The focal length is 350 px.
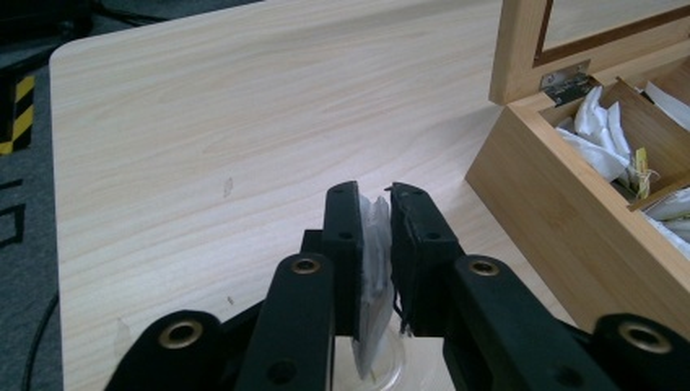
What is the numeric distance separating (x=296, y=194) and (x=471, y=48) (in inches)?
9.37

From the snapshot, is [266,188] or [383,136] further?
[383,136]

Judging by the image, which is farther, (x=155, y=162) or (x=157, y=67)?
(x=157, y=67)

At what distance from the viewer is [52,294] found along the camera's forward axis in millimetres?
830

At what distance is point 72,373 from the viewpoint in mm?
188

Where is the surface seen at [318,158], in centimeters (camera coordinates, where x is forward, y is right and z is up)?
(27.0, -2.1, 2.8)

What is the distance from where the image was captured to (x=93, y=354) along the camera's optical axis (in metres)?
0.193

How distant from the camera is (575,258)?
0.637 feet

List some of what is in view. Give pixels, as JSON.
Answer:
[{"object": "tea bag", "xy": [371, 285]}]

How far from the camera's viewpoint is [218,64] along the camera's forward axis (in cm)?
32.5

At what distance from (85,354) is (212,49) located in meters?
0.269

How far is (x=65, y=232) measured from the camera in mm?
232

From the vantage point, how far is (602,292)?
185 millimetres

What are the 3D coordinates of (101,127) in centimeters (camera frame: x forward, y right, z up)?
(28.0, -19.5, 5.4)

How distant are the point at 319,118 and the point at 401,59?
109 mm

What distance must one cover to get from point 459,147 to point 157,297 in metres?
0.237

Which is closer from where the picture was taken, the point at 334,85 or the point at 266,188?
the point at 266,188

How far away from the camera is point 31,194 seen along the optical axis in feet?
3.172
